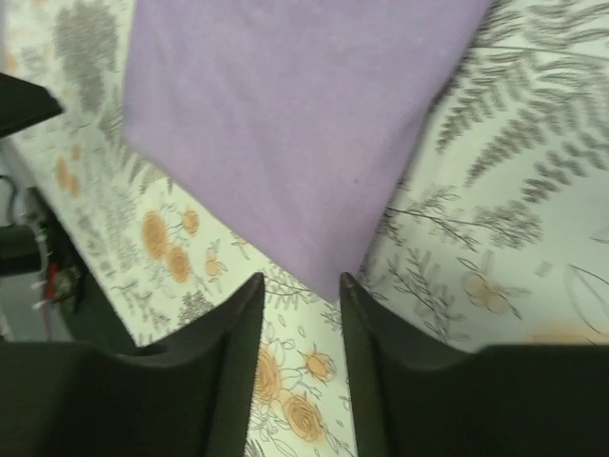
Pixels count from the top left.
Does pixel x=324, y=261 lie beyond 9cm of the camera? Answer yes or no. yes
